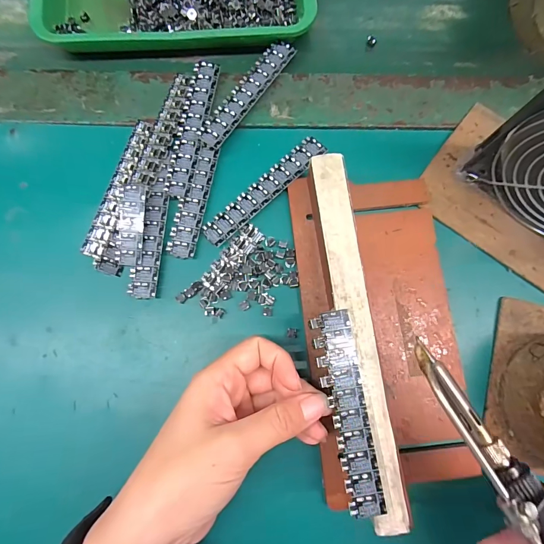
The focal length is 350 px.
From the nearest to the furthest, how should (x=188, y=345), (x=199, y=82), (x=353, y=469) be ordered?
1. (x=353, y=469)
2. (x=188, y=345)
3. (x=199, y=82)

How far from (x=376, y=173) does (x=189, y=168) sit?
14.0 centimetres

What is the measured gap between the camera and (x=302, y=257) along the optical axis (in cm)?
24.4

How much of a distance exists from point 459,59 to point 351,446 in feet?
1.02

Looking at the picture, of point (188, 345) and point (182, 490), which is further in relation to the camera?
point (188, 345)

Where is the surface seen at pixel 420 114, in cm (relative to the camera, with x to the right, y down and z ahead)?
(11.5, -12.2, 27.0)

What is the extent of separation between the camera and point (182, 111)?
0.26m

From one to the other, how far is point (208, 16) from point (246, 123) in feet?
0.31

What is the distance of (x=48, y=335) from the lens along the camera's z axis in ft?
0.78

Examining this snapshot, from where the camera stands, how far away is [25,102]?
266 mm

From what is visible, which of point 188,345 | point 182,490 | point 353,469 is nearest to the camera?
point 182,490

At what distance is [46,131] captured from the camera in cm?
26.3

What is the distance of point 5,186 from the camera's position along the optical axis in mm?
256

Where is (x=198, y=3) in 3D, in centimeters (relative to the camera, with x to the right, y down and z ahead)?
(-5.9, -21.4, 27.7)

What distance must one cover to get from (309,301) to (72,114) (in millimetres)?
229

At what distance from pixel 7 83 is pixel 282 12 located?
0.22 m

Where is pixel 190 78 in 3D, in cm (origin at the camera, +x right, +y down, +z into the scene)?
(-6.3, -14.9, 26.8)

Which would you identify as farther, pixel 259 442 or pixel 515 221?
pixel 515 221

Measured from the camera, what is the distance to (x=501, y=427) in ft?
0.75

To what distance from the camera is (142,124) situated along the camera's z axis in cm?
26.3

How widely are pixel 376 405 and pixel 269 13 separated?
11.95 inches

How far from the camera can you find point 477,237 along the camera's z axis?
255 millimetres

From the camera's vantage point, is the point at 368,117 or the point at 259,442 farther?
the point at 368,117
